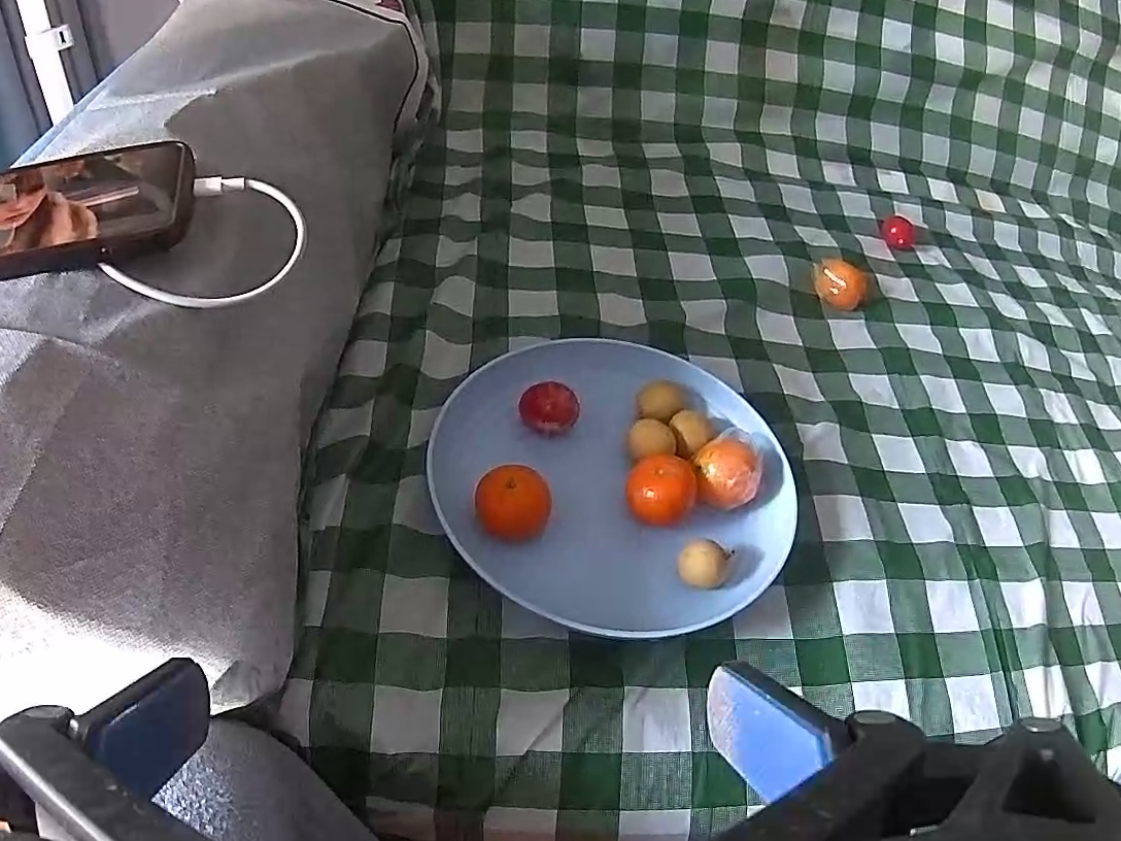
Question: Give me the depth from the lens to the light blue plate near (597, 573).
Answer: 36.4 centimetres

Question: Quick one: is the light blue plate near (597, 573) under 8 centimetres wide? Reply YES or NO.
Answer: NO

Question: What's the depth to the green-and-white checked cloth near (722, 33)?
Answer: 58.5 centimetres

